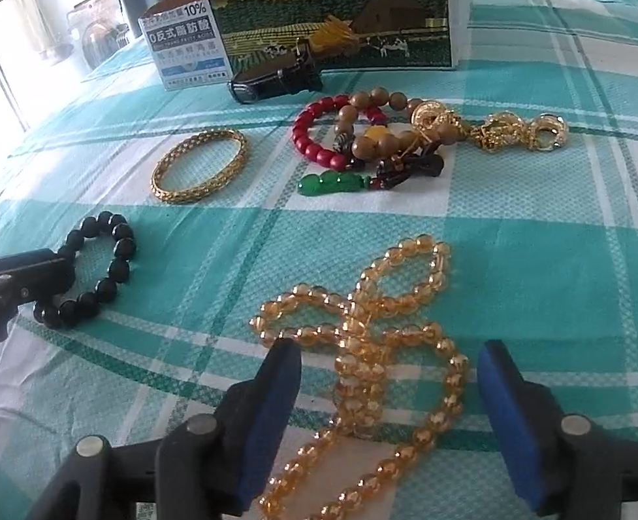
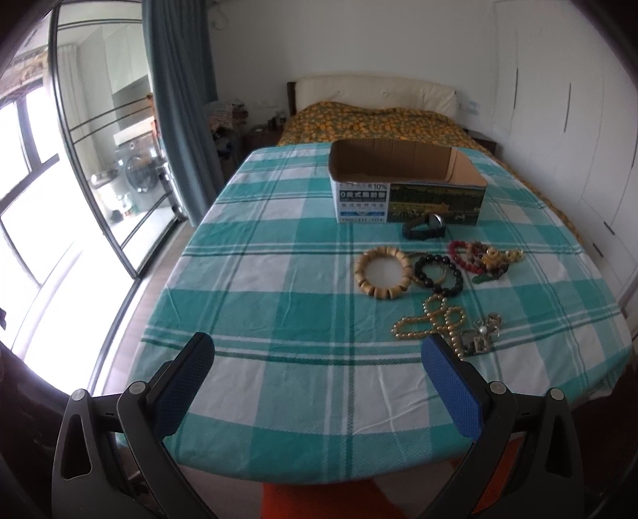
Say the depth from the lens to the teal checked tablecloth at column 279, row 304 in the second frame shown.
0.309 m
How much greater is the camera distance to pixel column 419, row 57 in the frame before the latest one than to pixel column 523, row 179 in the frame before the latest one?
0.087 m
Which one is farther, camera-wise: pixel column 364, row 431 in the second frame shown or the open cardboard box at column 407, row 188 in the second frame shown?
the open cardboard box at column 407, row 188 in the second frame shown
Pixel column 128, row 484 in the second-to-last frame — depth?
0.067 m
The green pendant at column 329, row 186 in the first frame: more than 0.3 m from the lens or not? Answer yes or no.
no
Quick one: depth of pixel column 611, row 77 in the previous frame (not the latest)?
0.218 m
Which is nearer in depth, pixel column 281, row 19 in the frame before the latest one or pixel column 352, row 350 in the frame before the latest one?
pixel column 352, row 350 in the frame before the latest one
